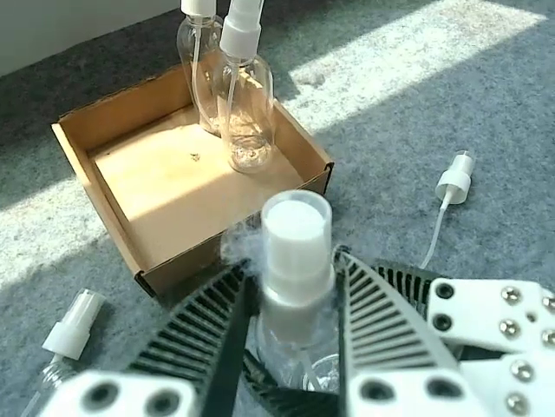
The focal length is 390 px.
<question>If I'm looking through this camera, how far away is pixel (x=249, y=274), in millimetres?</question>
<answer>About 123 mm.</answer>
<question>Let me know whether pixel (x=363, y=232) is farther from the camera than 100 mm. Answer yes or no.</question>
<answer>Yes.</answer>
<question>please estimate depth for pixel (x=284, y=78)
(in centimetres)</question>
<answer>About 37.7 cm.</answer>
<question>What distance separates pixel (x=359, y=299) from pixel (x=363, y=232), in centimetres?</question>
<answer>About 19.1 cm.</answer>
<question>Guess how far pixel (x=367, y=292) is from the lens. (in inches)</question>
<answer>About 4.3 in.</answer>
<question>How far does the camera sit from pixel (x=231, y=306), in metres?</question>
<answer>About 0.107 m.</answer>
